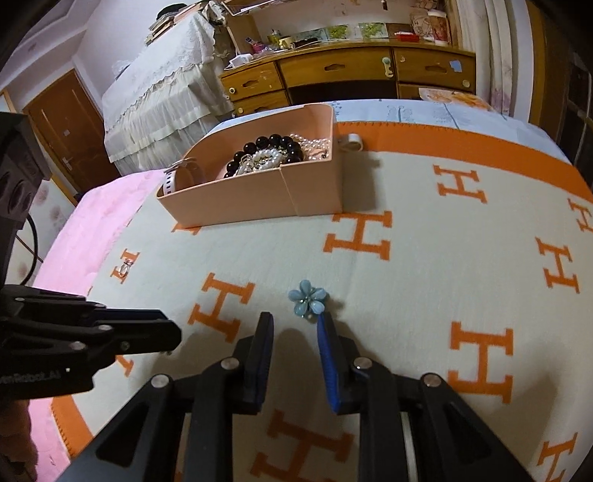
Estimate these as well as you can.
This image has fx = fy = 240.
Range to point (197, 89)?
approx. 38.8 inches
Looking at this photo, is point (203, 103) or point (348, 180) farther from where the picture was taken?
point (203, 103)
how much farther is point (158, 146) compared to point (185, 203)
approx. 44.5 inches
